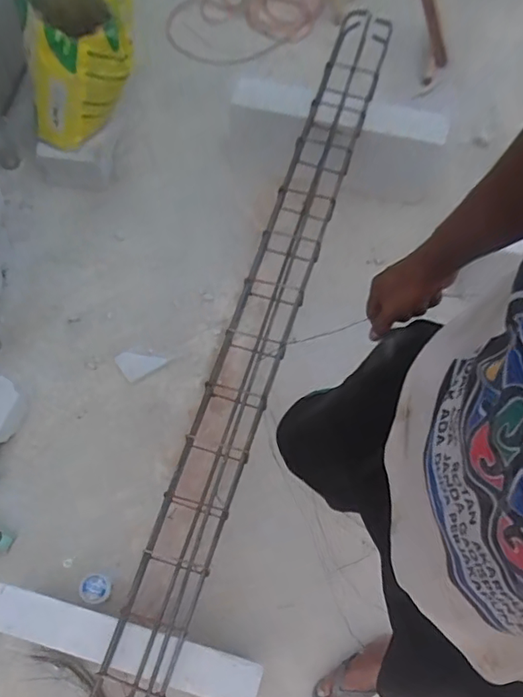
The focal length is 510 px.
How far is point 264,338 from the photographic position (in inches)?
53.23

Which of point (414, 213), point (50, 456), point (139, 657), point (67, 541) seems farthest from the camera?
point (414, 213)

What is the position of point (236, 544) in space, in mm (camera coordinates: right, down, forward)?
(-65, 523, 1274)

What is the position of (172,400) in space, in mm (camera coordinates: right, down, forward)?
(-279, 173, 1567)

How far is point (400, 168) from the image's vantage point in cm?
194.6

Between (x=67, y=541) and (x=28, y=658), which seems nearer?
(x=28, y=658)

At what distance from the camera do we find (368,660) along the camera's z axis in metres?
1.136

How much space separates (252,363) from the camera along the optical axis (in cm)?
132.8

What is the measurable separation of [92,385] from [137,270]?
1.545ft

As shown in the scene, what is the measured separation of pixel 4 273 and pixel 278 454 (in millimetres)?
1053

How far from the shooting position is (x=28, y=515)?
1313mm

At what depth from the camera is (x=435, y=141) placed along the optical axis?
2.032 meters

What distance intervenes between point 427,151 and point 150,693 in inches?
73.38

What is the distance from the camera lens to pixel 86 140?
5.958 ft

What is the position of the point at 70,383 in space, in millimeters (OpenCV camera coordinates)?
(-581, 119, 1531)

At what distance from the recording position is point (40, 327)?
1632mm

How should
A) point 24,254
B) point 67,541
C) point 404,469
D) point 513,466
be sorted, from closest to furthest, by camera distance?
point 513,466 → point 404,469 → point 67,541 → point 24,254

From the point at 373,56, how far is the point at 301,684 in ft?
6.029

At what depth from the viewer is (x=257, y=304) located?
1.715 m

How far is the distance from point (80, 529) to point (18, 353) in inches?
22.77

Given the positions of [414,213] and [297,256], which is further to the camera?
[414,213]

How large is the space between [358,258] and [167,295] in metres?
0.639
